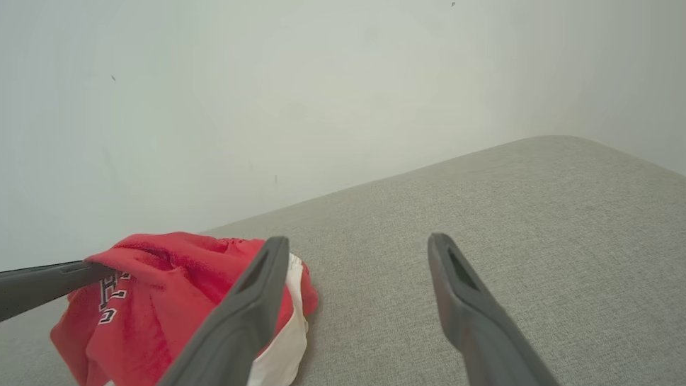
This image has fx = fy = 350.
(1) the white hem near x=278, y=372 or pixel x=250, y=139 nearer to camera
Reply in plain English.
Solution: I'd say the white hem near x=278, y=372.
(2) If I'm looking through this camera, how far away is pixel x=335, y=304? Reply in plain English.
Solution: Depth: 11.1 inches.
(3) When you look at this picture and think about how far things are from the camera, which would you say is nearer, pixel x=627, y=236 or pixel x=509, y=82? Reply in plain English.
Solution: Looks like pixel x=627, y=236.
